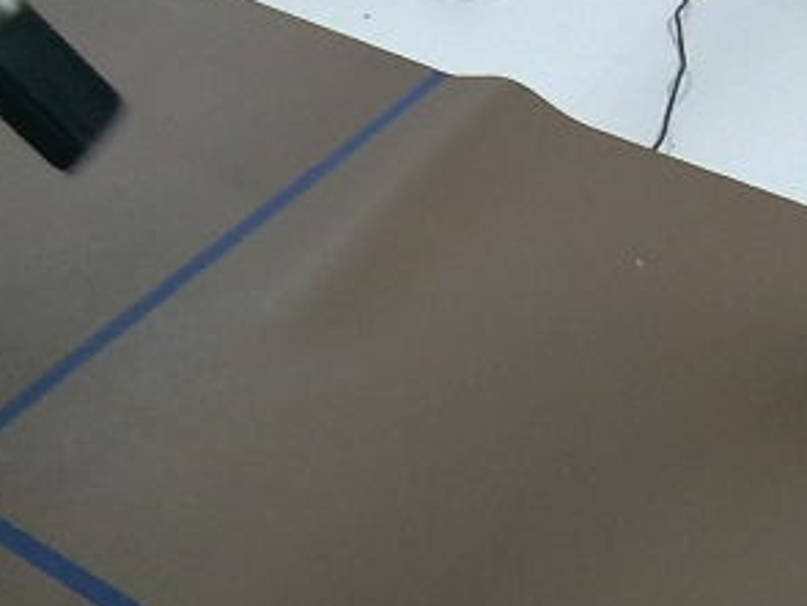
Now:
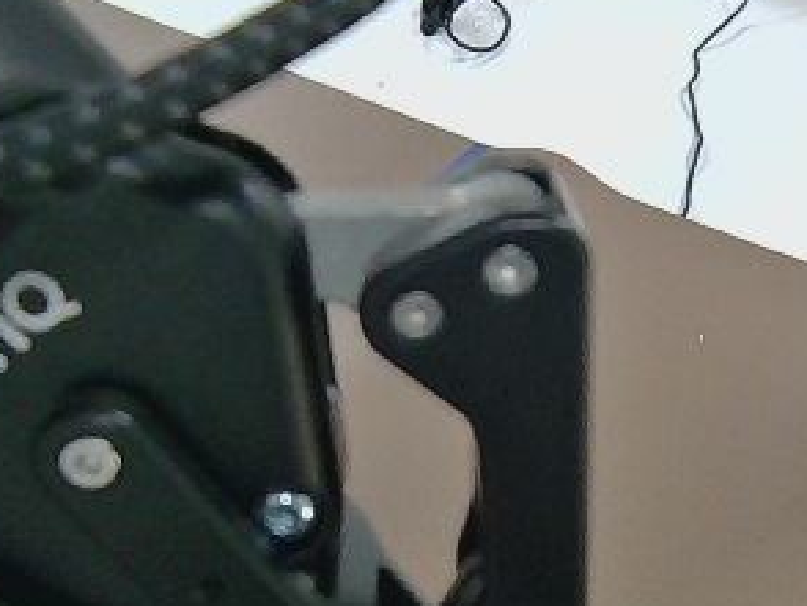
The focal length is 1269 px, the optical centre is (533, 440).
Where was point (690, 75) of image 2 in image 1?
[679, 1]
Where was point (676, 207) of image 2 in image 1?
[649, 137]
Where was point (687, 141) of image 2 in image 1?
[670, 69]
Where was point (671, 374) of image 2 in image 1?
[604, 299]
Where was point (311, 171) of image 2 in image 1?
[269, 101]
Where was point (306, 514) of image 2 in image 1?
moved
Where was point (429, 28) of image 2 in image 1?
out of view
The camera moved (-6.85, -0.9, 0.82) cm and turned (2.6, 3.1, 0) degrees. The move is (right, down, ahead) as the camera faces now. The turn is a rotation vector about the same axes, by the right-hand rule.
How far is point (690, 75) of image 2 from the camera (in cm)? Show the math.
In image 1: (679, 1)
Lens distortion: small
Corrected for the turn = (679, 1) rotated by (-2.6, -3.1, 0) degrees = (608, 66)
Shift in x = 608 - 690 = -82 px
Pixels from centre = 608 - 533 = 75 px
Depth = (focal length * move right - pixels from centre * move ahead) / shift = (1269 * (-6.85) - 75 * 0.82) / (-82) = (-8692.65 - 61.5) / (-82) = -8754.15 / (-82) = 106.8 cm
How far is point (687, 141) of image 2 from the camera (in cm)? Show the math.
In image 1: (670, 69)
Lens distortion: small
Corrected for the turn = (670, 69) rotated by (-2.6, -3.1, 0) degrees = (600, 132)
Shift in x = 600 - 687 = -87 px
Pixels from centre = 600 - 533 = 67 px
Depth = (focal length * move right - pixels from centre * move ahead) / shift = (1269 * (-6.85) - 67 * 0.82) / (-87) = (-8692.65 - 54.94) / (-87) = -8747.59 / (-87) = 100.5 cm
